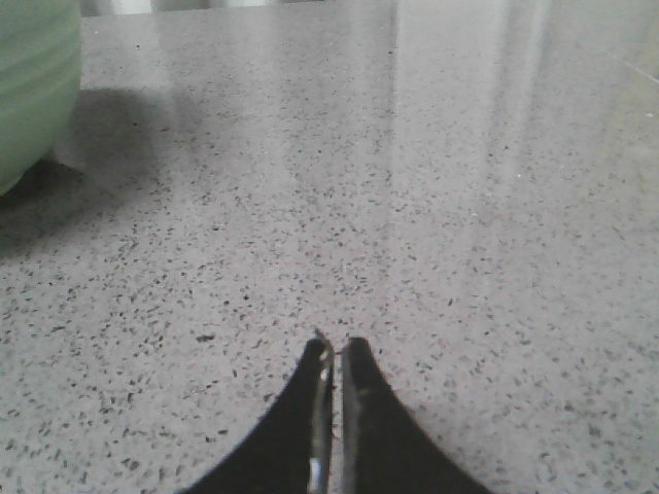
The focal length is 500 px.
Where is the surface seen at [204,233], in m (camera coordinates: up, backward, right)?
(0.001, -0.229, -0.059)

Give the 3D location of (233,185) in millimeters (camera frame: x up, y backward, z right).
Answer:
(26, -261, -52)

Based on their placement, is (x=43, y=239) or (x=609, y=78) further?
(x=609, y=78)

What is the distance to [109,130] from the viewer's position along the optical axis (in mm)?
320

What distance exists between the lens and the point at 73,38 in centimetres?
23.4

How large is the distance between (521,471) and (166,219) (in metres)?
0.179

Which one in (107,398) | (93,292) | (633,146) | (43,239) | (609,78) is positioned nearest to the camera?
(107,398)

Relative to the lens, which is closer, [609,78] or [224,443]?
[224,443]

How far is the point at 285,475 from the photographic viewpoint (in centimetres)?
6.6

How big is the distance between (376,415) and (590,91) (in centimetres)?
33.8

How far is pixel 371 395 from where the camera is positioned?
0.088 metres

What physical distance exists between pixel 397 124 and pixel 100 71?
25.4cm

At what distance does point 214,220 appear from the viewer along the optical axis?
237mm

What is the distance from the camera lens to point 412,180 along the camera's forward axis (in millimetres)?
260

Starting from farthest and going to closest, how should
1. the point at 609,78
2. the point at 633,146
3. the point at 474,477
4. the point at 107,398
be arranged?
the point at 609,78, the point at 633,146, the point at 107,398, the point at 474,477

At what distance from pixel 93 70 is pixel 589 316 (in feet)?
1.318

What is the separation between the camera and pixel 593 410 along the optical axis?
0.494ft

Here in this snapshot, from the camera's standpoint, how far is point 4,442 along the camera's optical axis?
14.8cm

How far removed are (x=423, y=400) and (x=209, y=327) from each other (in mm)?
79

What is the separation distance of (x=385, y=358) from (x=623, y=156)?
7.51 inches

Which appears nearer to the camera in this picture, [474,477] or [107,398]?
[474,477]

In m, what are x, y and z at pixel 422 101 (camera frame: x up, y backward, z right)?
(0.092, -0.343, 0.060)

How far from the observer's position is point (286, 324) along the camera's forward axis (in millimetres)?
182
